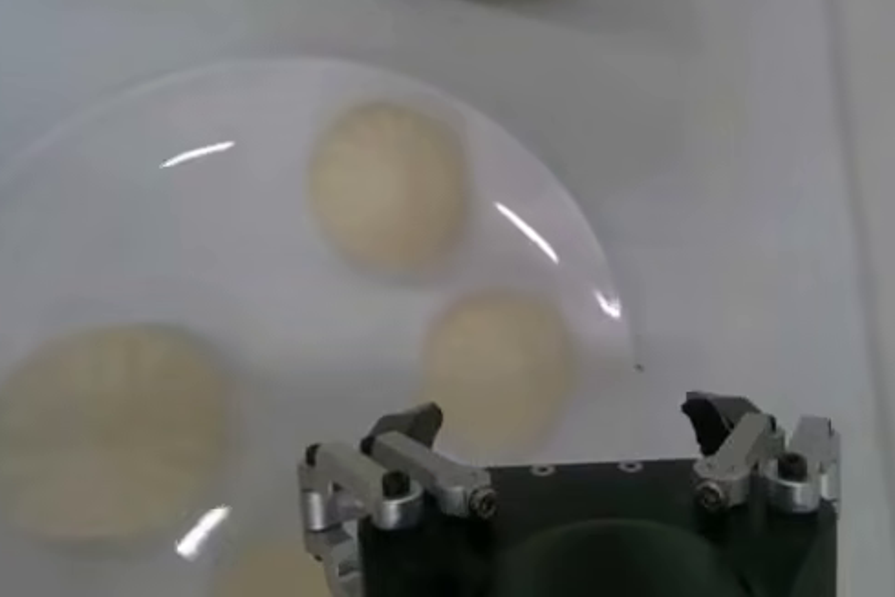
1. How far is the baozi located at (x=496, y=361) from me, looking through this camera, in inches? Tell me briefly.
The baozi located at (x=496, y=361) appears at a camera distance of 13.0 inches.
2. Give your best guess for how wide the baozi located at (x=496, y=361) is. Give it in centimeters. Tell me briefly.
The estimated width of the baozi located at (x=496, y=361) is 8.5 centimeters.
